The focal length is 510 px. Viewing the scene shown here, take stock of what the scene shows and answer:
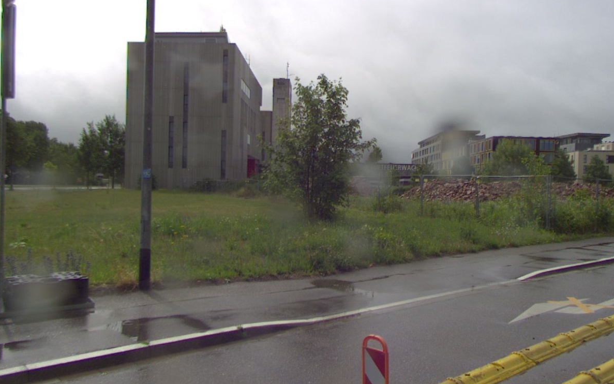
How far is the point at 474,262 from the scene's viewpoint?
10.7 m

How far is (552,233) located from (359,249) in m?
8.01

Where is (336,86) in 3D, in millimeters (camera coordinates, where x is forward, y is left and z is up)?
(18620, -1065, 3681)

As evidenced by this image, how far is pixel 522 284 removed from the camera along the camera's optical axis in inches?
336

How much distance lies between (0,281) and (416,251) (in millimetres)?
7922

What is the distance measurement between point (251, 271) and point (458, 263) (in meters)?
4.66

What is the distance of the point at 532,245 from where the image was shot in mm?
14155

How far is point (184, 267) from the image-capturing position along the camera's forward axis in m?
7.82

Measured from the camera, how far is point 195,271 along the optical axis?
7680mm

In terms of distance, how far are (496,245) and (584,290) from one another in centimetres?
501

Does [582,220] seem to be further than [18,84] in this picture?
Yes

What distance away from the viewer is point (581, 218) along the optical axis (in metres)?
17.9

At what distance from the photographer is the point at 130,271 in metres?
7.41

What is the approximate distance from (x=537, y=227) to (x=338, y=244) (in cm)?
859

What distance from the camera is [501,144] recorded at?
7379 centimetres

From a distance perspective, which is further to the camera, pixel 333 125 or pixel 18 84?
pixel 333 125

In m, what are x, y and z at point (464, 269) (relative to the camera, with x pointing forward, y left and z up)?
(9.83, -3.00, -1.42)

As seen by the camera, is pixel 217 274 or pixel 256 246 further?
pixel 256 246

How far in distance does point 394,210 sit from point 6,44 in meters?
21.7

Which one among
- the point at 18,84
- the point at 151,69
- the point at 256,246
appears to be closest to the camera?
the point at 18,84

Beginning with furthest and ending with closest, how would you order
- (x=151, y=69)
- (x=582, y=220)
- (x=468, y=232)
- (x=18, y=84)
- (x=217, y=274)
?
(x=582, y=220)
(x=468, y=232)
(x=217, y=274)
(x=151, y=69)
(x=18, y=84)

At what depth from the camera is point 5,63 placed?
204 inches

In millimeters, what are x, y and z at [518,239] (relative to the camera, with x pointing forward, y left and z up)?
(14006, -5721, -1226)
